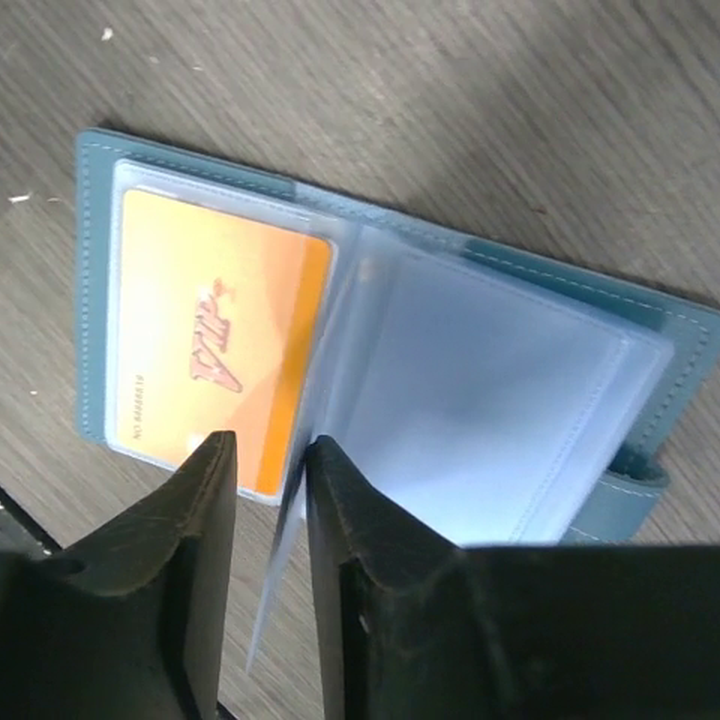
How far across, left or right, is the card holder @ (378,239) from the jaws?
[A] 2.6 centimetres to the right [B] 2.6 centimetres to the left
[A] 2.6 centimetres to the right
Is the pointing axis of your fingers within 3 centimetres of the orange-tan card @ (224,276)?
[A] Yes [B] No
[A] Yes
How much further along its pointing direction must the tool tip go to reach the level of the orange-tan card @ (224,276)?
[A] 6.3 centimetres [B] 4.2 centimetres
[B] 4.2 centimetres
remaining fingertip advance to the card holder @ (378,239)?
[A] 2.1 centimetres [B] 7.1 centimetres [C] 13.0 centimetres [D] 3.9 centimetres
[D] 3.9 centimetres
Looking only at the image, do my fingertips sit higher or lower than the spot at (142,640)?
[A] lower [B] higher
[B] higher
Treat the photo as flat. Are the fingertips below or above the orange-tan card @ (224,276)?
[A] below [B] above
[A] below
